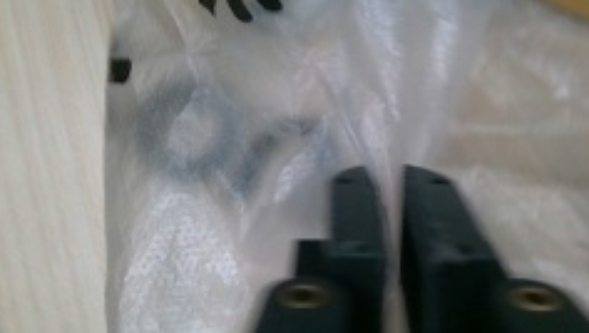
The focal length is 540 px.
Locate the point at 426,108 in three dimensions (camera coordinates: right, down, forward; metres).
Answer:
(0.029, -0.013, 0.118)

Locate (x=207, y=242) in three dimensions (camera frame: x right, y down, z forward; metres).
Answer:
(-0.017, 0.015, 0.108)

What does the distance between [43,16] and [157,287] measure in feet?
0.375

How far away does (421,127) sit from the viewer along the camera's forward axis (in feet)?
0.381

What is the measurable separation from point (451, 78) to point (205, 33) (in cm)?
5.8

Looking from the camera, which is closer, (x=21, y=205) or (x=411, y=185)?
(x=411, y=185)

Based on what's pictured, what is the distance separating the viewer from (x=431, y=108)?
0.118 meters

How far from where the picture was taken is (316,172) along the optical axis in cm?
11.4

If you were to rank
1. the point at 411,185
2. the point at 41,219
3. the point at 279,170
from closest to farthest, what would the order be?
1. the point at 411,185
2. the point at 279,170
3. the point at 41,219

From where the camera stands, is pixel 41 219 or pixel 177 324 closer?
pixel 177 324

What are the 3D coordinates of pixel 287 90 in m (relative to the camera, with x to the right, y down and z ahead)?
(-0.001, -0.018, 0.127)

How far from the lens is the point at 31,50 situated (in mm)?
172

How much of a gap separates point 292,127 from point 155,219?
35mm

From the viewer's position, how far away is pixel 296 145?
11.9cm

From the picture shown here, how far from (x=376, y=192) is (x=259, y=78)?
48 mm

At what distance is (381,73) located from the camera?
12.4 centimetres

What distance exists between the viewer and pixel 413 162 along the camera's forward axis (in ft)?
0.367

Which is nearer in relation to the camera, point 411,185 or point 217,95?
point 411,185

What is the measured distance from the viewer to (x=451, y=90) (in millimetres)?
120

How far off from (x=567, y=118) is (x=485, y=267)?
0.072 meters

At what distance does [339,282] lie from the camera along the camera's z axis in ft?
0.245

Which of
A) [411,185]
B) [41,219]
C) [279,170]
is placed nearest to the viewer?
[411,185]
